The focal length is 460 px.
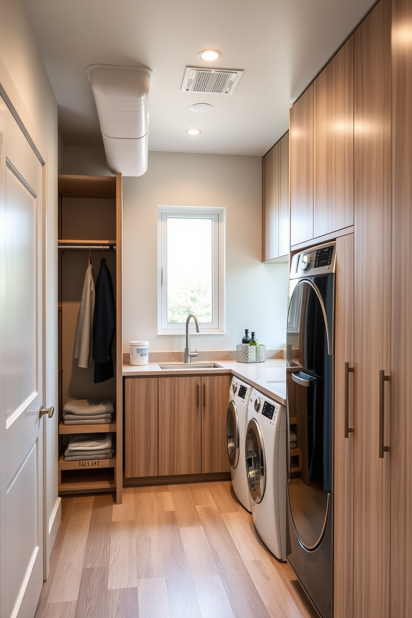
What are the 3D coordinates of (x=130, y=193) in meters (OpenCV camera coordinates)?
(-0.63, -0.96, 3.82)

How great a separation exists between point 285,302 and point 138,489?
78.0 inches

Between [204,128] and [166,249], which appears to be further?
[166,249]

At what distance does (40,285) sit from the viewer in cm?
219

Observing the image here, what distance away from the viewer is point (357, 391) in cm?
171

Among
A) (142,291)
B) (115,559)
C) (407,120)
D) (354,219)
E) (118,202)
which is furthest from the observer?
(142,291)

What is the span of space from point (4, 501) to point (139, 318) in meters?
2.46

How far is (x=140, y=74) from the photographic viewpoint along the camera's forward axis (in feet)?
7.94

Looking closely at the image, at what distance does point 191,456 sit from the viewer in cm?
345

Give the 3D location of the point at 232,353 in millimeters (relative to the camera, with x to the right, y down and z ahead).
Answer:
(231, 391, 4016)

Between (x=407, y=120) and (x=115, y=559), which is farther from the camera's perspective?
(x=115, y=559)

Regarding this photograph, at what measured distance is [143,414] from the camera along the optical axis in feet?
11.0

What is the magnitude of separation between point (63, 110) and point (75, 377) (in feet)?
6.48

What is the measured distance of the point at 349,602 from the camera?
172cm

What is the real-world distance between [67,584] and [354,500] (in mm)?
1458

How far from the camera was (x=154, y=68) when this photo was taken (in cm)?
245

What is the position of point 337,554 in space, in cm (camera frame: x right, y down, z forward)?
(52, 98, 182)

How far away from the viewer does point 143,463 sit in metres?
3.38

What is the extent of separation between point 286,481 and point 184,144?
2657mm

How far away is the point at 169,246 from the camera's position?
13.1 ft

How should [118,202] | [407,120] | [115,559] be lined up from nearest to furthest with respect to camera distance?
[407,120] → [115,559] → [118,202]

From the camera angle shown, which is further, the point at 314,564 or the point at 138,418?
the point at 138,418

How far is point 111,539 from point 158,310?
5.94 ft
